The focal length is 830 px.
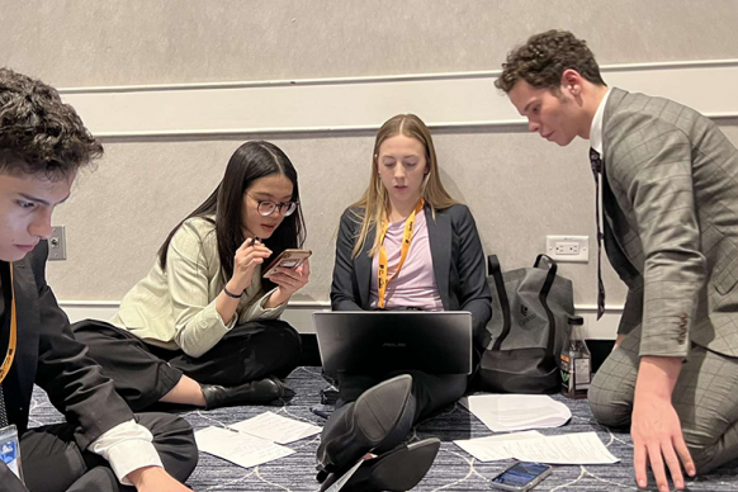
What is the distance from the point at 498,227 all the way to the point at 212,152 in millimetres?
1252

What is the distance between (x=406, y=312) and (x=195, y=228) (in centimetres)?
98

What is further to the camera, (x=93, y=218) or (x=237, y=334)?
(x=93, y=218)

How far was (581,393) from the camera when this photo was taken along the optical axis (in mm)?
2993

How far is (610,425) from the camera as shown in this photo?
8.64 feet

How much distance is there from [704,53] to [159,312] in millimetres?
2300

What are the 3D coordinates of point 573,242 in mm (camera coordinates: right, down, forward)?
(817, -14, 3354)

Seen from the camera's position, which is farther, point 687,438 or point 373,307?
point 373,307

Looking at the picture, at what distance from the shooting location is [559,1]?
330cm

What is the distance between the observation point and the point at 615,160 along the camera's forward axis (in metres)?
2.33

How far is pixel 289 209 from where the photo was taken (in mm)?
3042

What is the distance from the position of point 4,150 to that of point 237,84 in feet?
7.27

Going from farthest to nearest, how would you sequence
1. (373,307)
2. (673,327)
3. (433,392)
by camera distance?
1. (373,307)
2. (433,392)
3. (673,327)

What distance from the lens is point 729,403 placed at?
228 cm

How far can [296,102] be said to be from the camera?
3482 mm

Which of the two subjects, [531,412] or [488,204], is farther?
[488,204]

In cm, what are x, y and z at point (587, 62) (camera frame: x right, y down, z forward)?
(63, -53, 242)

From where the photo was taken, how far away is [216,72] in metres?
3.54

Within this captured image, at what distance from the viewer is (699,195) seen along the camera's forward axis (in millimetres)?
2388

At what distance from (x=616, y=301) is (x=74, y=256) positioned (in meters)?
2.34

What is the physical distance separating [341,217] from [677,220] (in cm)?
148

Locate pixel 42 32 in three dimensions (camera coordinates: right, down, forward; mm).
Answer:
(-1449, -948, 3625)

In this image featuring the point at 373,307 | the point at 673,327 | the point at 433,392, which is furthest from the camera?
the point at 373,307
